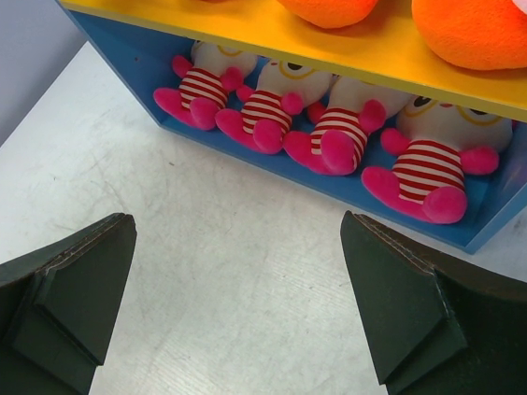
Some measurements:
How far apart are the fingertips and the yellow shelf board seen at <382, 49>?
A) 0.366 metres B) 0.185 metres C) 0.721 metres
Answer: B
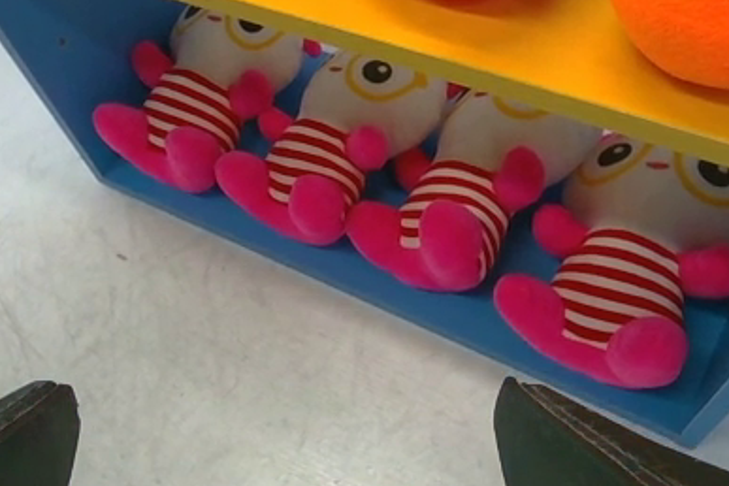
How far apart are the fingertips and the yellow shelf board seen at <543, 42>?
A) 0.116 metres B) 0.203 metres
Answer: B
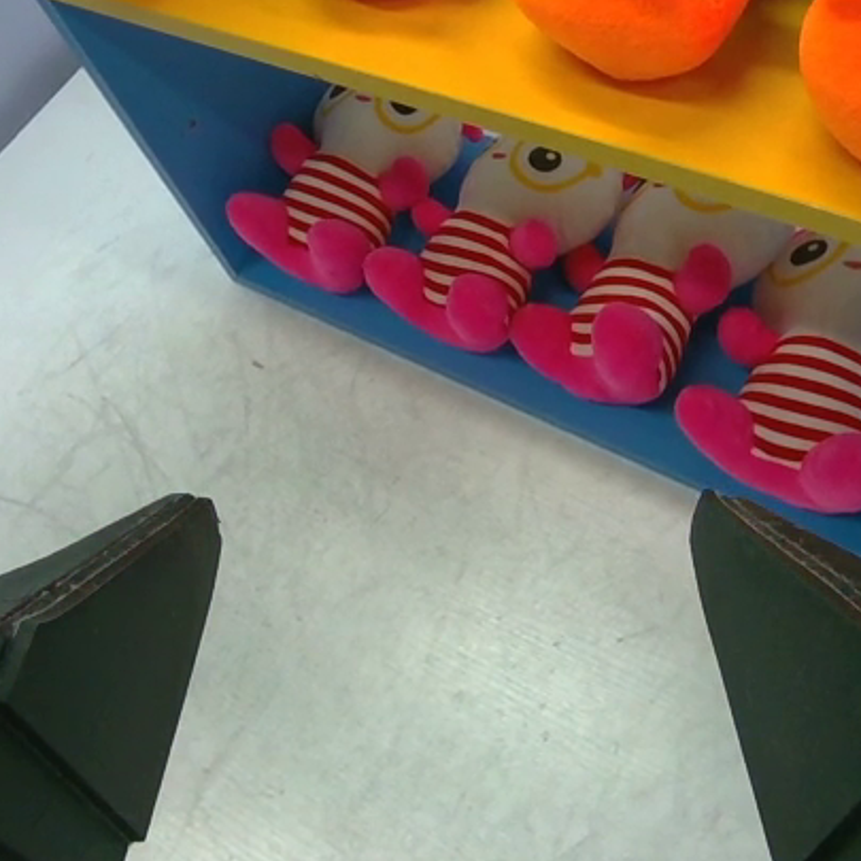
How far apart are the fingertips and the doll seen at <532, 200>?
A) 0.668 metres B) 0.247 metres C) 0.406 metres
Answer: C
